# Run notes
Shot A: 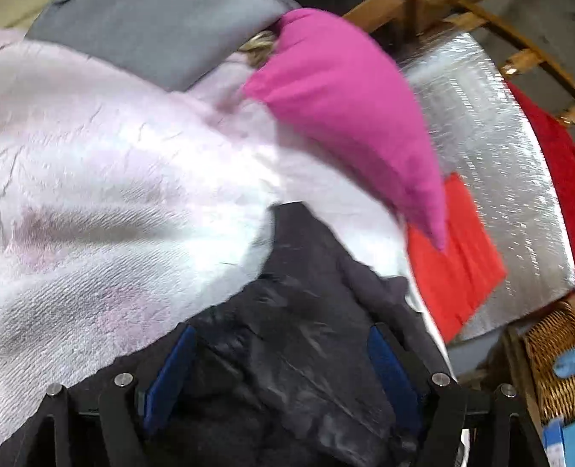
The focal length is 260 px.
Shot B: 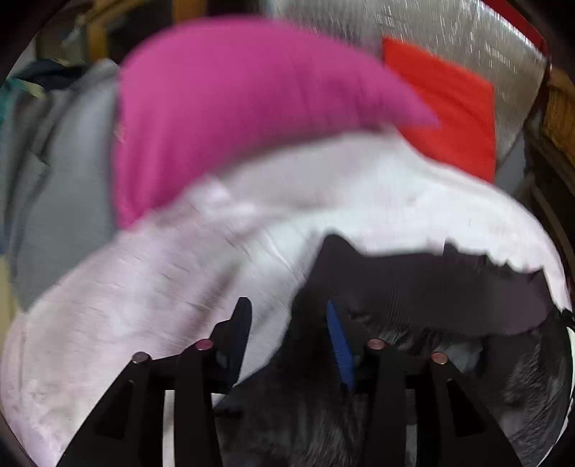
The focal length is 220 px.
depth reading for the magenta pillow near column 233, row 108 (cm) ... 12.4
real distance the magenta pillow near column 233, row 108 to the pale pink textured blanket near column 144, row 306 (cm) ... 19.5
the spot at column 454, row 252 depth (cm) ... 20.3
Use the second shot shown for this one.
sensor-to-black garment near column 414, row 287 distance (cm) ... 17.6
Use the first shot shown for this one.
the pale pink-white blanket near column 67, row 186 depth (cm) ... 11.3
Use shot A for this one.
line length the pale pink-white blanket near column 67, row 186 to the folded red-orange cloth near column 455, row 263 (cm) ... 77.7
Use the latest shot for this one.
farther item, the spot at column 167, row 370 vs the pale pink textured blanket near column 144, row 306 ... pale pink textured blanket near column 144, row 306
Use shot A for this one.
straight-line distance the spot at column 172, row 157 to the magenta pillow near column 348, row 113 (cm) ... 16.9
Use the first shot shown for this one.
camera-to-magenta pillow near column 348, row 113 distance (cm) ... 23.5
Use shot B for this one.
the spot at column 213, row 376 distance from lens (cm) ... 6.5
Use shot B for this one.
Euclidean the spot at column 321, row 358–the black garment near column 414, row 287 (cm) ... 11.0
